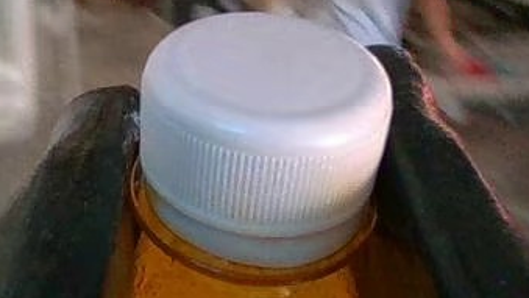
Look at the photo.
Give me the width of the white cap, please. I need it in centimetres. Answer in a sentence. It measures about 2.7cm.
